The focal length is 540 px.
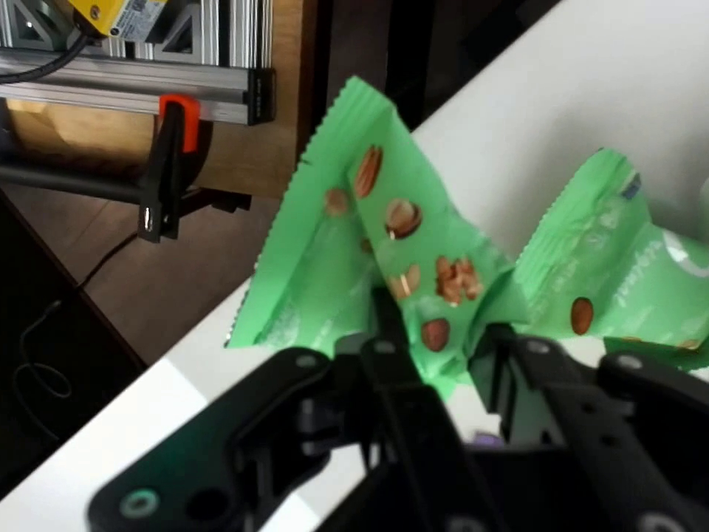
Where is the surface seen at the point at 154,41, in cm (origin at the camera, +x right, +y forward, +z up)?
(-14.0, 37.4, 15.7)

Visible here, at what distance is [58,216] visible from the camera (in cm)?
150.4

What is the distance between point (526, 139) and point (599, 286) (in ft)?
0.23

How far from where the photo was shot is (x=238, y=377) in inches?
12.70

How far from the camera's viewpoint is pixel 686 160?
0.22 meters

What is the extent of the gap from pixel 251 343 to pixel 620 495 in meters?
0.13

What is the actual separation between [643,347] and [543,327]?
0.04 meters

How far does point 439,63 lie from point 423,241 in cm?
97.6

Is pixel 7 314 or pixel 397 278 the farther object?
pixel 7 314

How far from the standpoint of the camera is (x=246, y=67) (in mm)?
375

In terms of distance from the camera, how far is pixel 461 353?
0.16 metres

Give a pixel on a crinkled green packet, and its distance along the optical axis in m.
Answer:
(377, 248), 0.157 m

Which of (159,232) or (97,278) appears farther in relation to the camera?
(97,278)

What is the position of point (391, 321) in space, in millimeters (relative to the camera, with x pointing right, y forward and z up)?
(10, 144, -15)

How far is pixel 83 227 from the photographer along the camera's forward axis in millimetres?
1491

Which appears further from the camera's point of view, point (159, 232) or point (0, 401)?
point (0, 401)

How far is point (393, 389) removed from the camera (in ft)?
0.34

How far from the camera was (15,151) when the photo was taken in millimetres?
478
